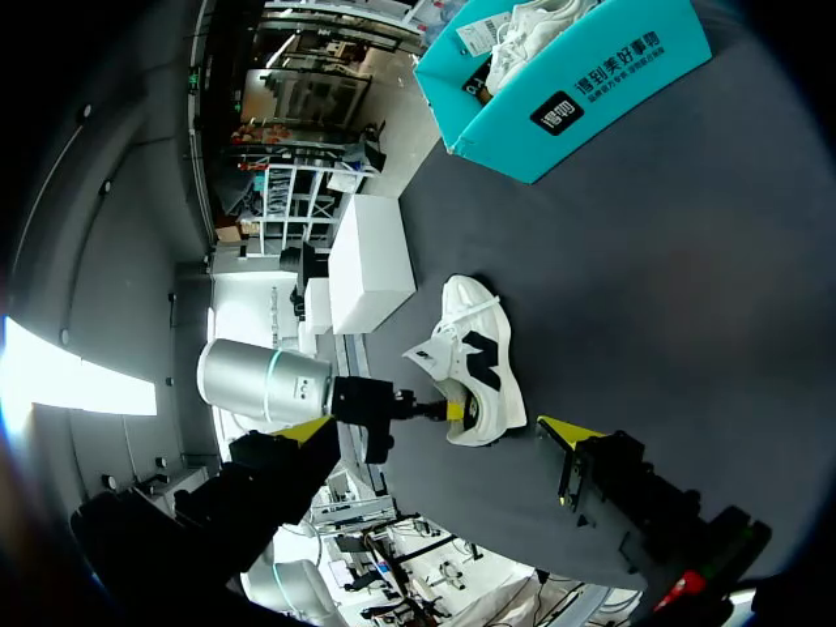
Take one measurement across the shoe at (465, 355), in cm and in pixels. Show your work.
Actual span: about 22.1 cm
Edge pixels: (441, 310), (505, 431)
Span in pixels = sqrt((505 - 441)^2 + (431 - 310)^2) = 137 px
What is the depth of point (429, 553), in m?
2.419
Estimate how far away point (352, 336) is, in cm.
130.4
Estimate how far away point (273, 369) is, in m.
0.293
